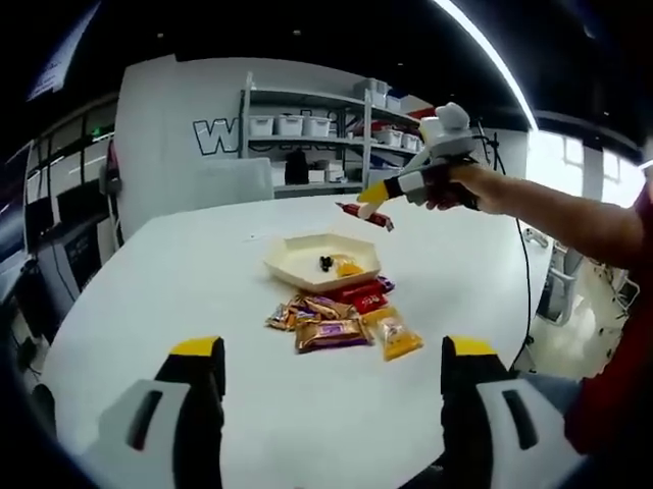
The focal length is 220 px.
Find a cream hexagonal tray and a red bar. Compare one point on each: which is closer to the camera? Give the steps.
Cream hexagonal tray: pixel (289, 259), depth ~ 43.8 cm
Red bar: pixel (377, 219), depth ~ 31.0 cm
Depths: 31.0 < 43.8
Closer to the camera: red bar
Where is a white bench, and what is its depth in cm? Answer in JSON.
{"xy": [153, 306], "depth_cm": 25.6}
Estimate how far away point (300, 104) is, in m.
2.362
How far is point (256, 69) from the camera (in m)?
1.907
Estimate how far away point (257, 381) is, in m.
0.176
